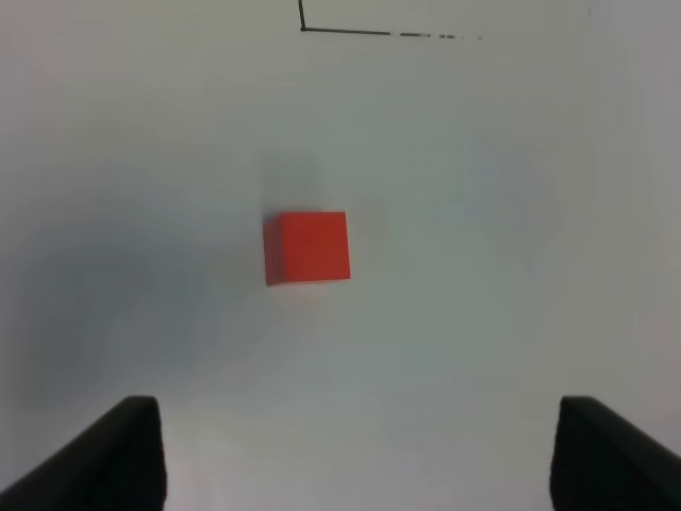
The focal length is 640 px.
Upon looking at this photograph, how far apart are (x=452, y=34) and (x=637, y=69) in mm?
169

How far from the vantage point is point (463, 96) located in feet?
1.488

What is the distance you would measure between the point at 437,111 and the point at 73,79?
229mm

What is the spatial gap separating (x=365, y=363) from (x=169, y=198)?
0.149 meters

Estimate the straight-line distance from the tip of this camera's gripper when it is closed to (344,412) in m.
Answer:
0.262

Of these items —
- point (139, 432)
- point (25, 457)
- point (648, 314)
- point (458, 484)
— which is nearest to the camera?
point (139, 432)

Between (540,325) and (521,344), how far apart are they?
21 mm

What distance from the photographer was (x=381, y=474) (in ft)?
1.248

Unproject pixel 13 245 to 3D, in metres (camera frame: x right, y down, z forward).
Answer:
(-0.169, -0.007, 0.330)

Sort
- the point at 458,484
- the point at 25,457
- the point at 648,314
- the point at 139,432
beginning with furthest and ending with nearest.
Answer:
the point at 648,314, the point at 458,484, the point at 25,457, the point at 139,432

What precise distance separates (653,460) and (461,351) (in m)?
0.323

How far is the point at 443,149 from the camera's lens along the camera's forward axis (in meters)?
0.439

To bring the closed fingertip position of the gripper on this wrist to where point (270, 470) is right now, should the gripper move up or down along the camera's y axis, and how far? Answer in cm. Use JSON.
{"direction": "down", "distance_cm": 8.6}

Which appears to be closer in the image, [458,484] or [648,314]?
[458,484]

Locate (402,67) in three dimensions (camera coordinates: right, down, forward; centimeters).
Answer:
(3.8, -13.0, 43.9)

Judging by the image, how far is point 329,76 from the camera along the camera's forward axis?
1.369 ft

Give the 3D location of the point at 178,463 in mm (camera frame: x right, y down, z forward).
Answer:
(-88, 107, 340)

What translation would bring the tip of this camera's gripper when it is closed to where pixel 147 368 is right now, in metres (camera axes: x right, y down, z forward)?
(-0.109, 0.028, 0.219)

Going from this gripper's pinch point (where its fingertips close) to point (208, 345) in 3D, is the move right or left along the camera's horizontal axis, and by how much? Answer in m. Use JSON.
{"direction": "left", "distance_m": 0.080}

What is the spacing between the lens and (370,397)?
38.7cm

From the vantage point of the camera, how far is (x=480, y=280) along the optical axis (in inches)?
16.94

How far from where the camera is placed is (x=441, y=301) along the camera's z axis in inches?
16.39

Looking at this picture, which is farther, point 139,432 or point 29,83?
point 29,83

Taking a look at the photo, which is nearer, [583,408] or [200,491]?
[583,408]

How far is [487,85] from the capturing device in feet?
1.519

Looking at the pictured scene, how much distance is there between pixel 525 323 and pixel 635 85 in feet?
0.739

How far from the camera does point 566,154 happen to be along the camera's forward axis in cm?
47.8
